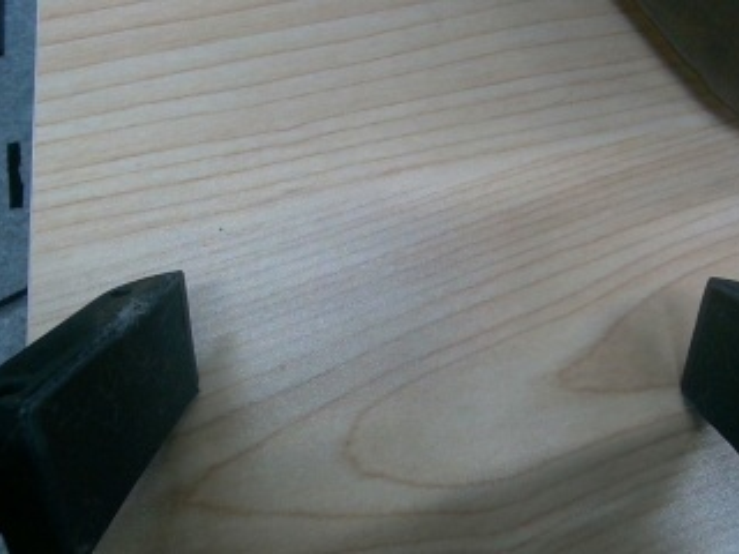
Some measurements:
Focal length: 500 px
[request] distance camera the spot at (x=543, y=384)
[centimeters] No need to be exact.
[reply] 10 centimeters.
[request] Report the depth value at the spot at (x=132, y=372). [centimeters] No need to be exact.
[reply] 7 centimeters.
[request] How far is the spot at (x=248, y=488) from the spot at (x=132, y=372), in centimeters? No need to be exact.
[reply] 3 centimeters.
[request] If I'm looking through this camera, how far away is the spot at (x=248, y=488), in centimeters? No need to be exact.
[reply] 9 centimeters.
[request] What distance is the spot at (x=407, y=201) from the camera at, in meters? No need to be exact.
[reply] 0.11 meters.
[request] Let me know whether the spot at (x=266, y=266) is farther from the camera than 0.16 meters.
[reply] No.
